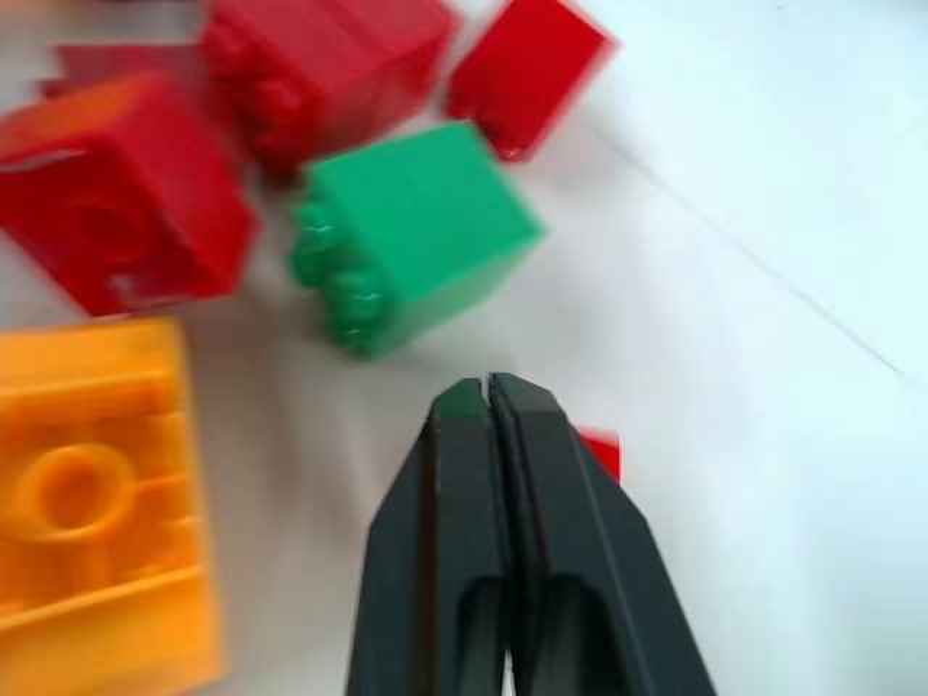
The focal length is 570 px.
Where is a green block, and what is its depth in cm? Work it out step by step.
Location: (413, 224)
Edge pixels: (305, 283), (502, 174)
Size in pixels = sqrt((502 - 305)**2 + (283 - 174)**2) = 225 px
True size ~ 4.5 cm
Depth = focal length * true size / size in pixels = 570 * 4.5 / 225 = 11.4 cm
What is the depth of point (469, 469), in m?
0.067
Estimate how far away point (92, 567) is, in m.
0.081
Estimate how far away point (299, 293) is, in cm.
12.1
